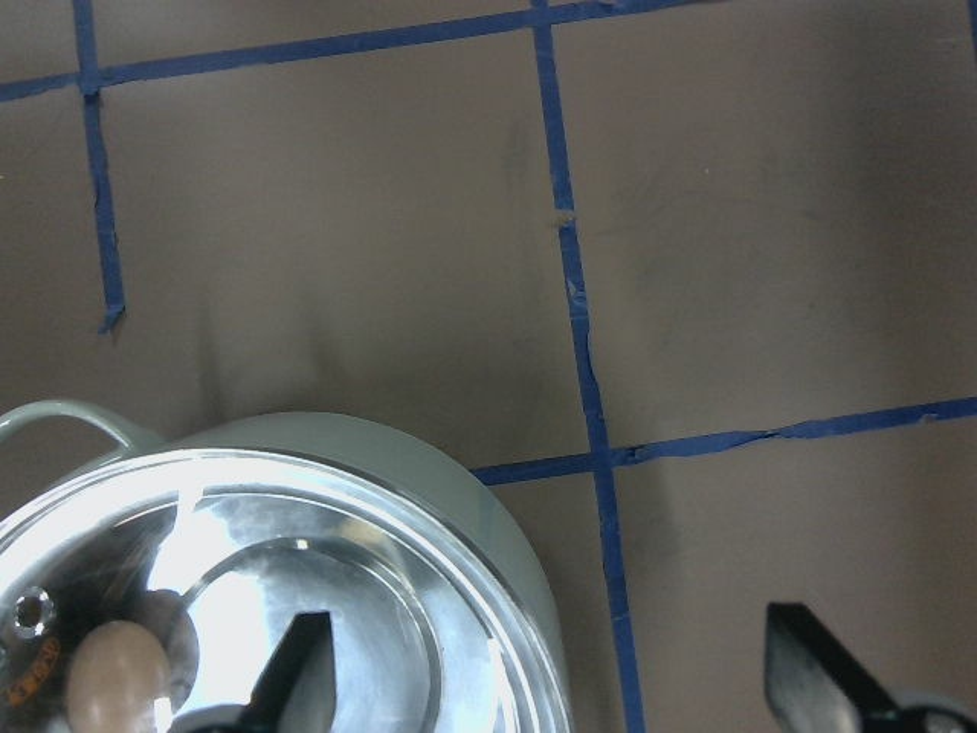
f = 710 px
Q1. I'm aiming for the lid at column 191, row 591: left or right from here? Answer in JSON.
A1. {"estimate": "left"}

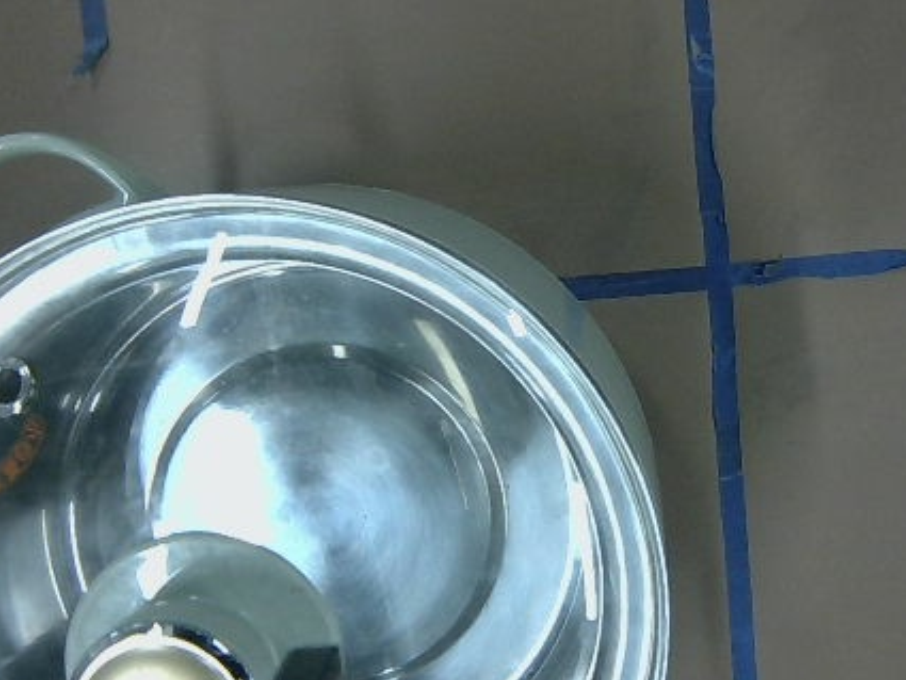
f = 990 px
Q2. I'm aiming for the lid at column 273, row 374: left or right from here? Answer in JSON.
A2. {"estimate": "left"}

